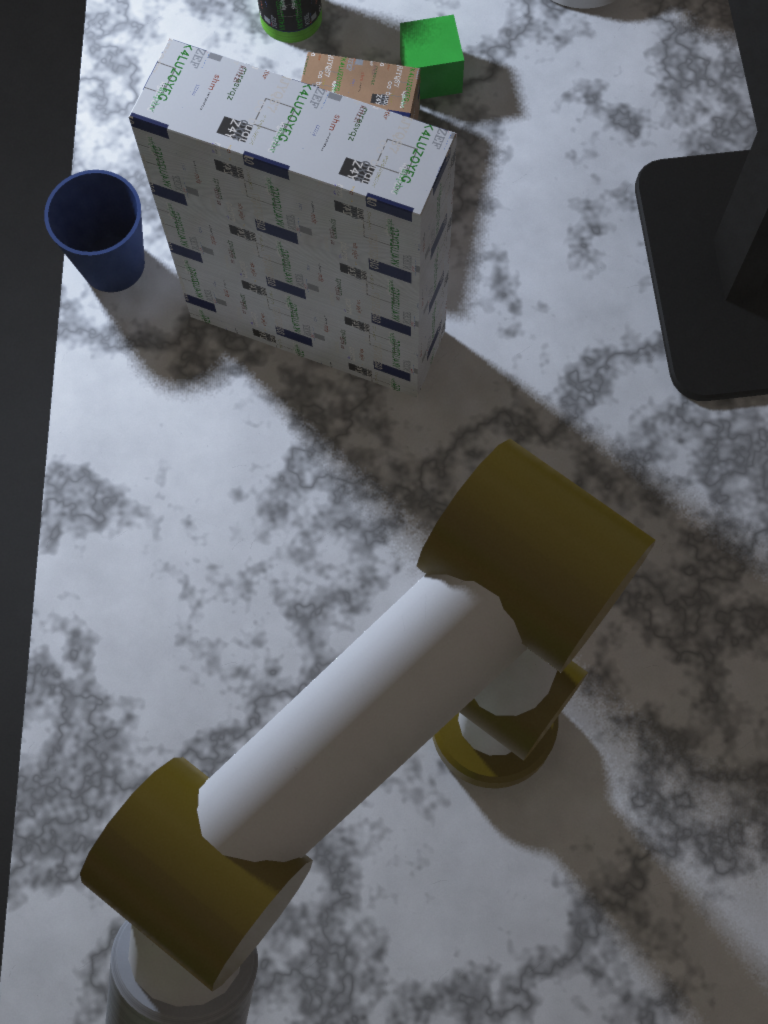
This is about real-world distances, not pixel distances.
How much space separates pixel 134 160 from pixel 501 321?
34.5 centimetres

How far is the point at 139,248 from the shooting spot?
1.18 m

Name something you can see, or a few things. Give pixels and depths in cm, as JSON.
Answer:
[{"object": "box", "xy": [301, 213], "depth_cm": 96.8}]

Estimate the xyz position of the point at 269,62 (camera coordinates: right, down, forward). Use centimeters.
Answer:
(-10.0, -39.3, 128.8)

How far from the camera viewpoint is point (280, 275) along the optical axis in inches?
42.10

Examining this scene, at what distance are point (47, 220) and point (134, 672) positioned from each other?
1.171 feet

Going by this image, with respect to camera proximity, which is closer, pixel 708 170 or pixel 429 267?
pixel 429 267

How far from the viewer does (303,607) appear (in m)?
1.13

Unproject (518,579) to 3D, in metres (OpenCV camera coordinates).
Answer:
(0.055, 0.028, 0.603)

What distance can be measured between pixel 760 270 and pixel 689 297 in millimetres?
67

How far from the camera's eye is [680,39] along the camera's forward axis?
1290mm

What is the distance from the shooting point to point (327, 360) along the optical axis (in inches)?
46.62

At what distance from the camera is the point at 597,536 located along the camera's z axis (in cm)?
60.5

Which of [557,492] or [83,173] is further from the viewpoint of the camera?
[83,173]

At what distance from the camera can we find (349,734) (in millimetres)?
620

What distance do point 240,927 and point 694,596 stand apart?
60.4 centimetres

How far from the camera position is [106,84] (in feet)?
4.21
